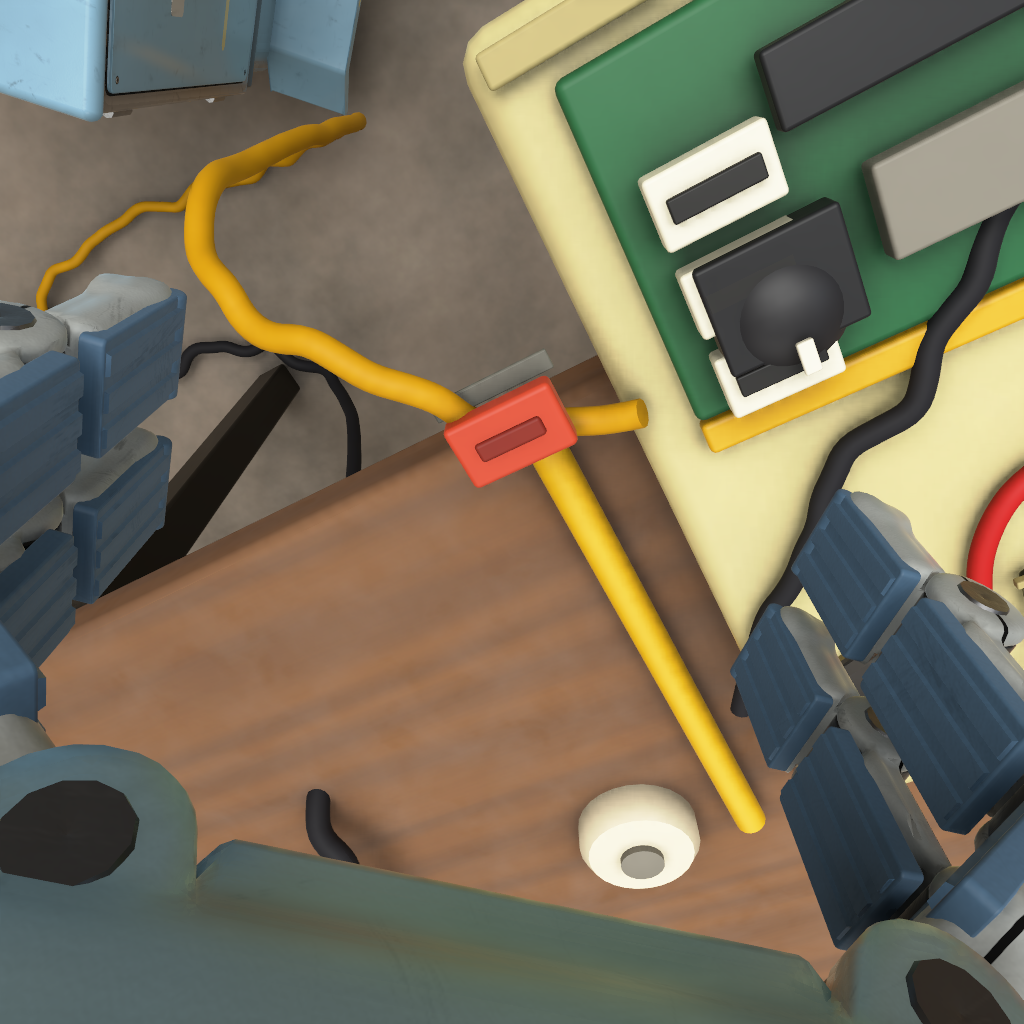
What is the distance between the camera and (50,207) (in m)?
1.115

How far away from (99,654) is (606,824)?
1.214 ft

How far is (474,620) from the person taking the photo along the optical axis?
500 millimetres

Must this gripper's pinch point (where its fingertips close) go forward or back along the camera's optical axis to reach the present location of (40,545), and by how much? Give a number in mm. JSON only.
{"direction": "back", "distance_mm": 40}

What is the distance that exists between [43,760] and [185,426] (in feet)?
4.407

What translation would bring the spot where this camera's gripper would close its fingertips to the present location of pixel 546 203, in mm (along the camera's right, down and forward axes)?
(18, -129, 180)

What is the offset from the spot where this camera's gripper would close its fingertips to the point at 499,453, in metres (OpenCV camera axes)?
(-0.002, -0.026, 0.211)

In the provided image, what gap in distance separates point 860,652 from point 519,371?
25.2 cm

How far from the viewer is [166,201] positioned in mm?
1109

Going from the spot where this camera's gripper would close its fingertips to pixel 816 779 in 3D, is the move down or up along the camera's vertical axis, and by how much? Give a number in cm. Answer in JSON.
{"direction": "down", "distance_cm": 4.6}

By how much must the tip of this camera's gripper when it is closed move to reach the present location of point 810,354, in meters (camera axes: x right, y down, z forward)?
(0.125, -0.063, 0.167)

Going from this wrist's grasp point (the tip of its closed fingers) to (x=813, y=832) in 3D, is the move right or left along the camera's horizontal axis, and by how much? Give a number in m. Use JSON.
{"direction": "right", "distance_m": 0.053}

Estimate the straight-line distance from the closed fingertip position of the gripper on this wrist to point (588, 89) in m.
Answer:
0.222

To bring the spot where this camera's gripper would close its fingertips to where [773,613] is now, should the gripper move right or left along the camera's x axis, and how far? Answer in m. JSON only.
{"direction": "right", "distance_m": 0.056}

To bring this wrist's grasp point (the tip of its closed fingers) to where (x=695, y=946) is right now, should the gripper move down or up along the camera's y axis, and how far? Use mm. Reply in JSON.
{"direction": "down", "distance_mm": 34}

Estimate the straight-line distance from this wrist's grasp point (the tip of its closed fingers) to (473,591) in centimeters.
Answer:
34.4

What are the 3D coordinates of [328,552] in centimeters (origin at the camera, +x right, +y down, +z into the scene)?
(-11.2, 2.5, 47.5)

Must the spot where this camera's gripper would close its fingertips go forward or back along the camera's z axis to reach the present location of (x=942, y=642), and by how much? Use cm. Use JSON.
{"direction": "back", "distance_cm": 3.9}

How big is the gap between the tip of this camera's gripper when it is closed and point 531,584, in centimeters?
34.0

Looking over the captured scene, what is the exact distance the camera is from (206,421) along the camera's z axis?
1.278 metres
